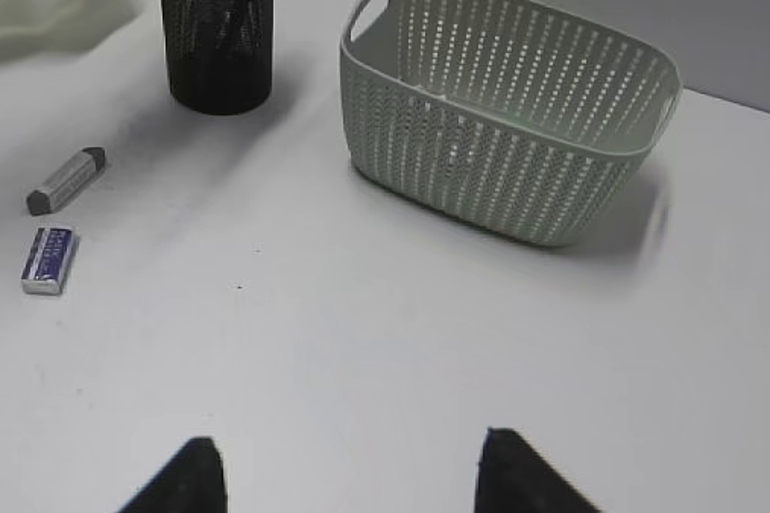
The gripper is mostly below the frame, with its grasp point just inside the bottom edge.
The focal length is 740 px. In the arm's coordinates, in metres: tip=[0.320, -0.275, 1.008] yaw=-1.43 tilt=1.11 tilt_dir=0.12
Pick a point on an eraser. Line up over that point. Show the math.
Eraser: pixel (50, 258)
Where the gripper would land: below the picture
Error right in the picture ≈ -0.160 m
Error up in the picture ≈ 0.256 m
Picture right, in the arm's axes = (cos(yaw), sin(yaw)) = (cos(-1.43), sin(-1.43)) = (0.140, -0.990)
Picture up, in the arm's axes = (-sin(yaw), cos(yaw)) = (0.990, 0.140)
Move = error right × picture right + error up × picture up = -0.160 × (0.140, -0.990) + 0.256 × (0.990, 0.140) = (0.231, 0.194) m
Goal = tip + move = (0.320, -0.275) + (0.231, 0.194) = (0.551, -0.081) m
Distance to move = √(0.231² + 0.194²) = 0.302 m
Already lined up (within 0.02 m)? 0.302 ≥ 0.02, so no
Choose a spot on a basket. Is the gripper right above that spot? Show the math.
Basket: pixel (504, 123)
Where the gripper would land: below the picture
Error right in the picture ≈ 0.098 m
Error up in the picture ≈ 0.306 m
Picture right, in the arm's axes = (cos(yaw), sin(yaw)) = (cos(-1.43), sin(-1.43)) = (0.140, -0.990)
Picture up, in the arm's axes = (-sin(yaw), cos(yaw)) = (0.990, 0.140)
Move = error right × picture right + error up × picture up = 0.098 × (0.140, -0.990) + 0.306 × (0.990, 0.140) = (0.317, -0.054) m
Goal = tip + move = (0.320, -0.275) + (0.317, -0.054) = (0.637, -0.329) m
Distance to move = √(0.317² + (-0.054)²) = 0.322 m
Lined up (within 0.02 m)? 0.322 ≥ 0.02, so no
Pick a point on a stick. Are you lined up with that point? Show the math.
Stick: pixel (66, 181)
Where the gripper would land: below the picture
Error right in the picture ≈ -0.166 m
Error up in the picture ≈ 0.321 m
Picture right, in the arm's axes = (cos(yaw), sin(yaw)) = (cos(-1.43), sin(-1.43)) = (0.140, -0.990)
Picture up, in the arm's axes = (-sin(yaw), cos(yaw)) = (0.990, 0.140)
Move = error right × picture right + error up × picture up = -0.166 × (0.140, -0.990) + 0.321 × (0.990, 0.140) = (0.295, 0.209) m
Goal = tip + move = (0.320, -0.275) + (0.295, 0.209) = (0.615, -0.066) m
Distance to move = √(0.295² + 0.209²) = 0.362 m
Lined up (within 0.02 m)? 0.362 ≥ 0.02, so no
